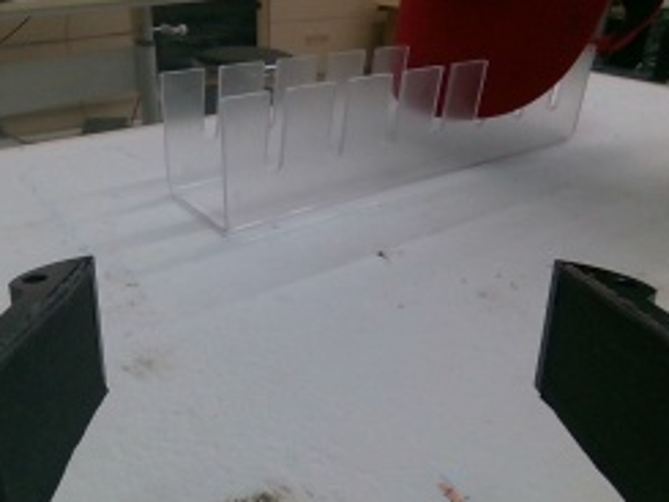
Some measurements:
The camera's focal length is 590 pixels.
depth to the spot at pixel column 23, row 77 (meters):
1.672
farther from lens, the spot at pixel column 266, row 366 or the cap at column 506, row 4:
cap at column 506, row 4
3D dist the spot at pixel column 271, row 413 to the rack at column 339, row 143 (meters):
0.171
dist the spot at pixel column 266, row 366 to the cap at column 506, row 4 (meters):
0.268
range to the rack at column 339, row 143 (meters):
0.318
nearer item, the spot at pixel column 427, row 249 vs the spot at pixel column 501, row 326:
spot at pixel column 501, row 326
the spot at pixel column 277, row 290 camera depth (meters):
0.252
